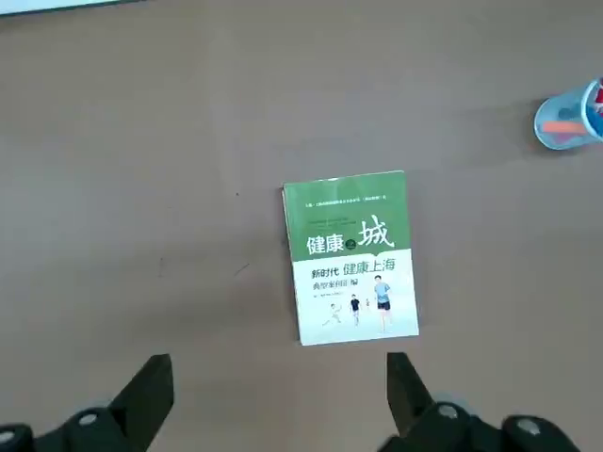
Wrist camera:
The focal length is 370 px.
[request] How far in the gripper's pointing direction does the book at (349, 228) lie beyond the fingertips (mm)? Tell me briefly.
[reply] 372 millimetres ahead.
[request] What's the horizontal offset of the book from the tool tip in this view (mm)? Tell me briefly.
[reply] Roughly 73 millimetres right.
